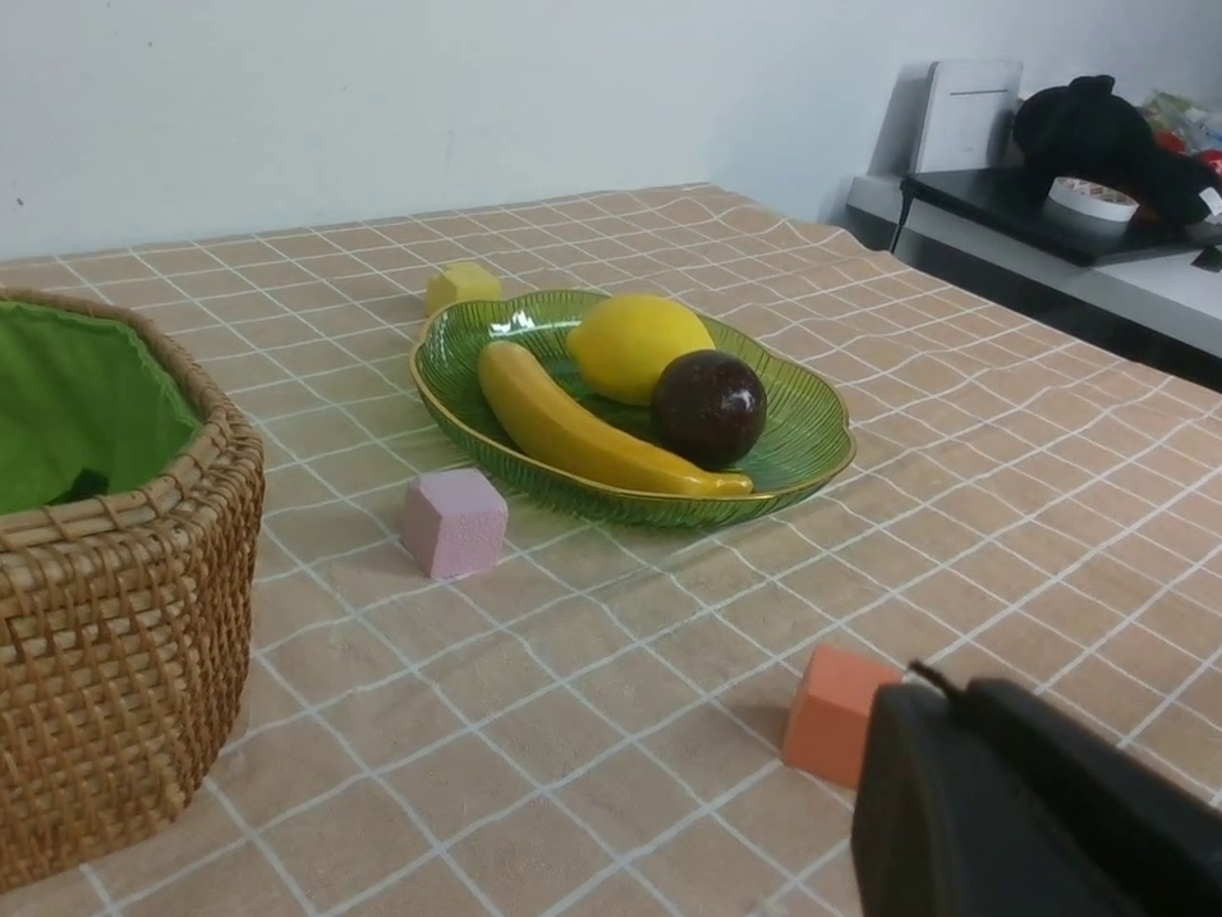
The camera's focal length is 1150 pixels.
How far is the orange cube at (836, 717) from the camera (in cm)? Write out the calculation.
Physical size: about 5.1 cm
Endpoints: (813, 776), (861, 656)
Size in pixels = sqrt((861 - 813)^2 + (776 - 656)^2) = 129 px
Depth = focal length * physical size / size in pixels = 1150 * 5.1 / 129 = 45.5 cm
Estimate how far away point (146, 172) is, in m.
0.814
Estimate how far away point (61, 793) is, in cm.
33.2
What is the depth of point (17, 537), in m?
0.303
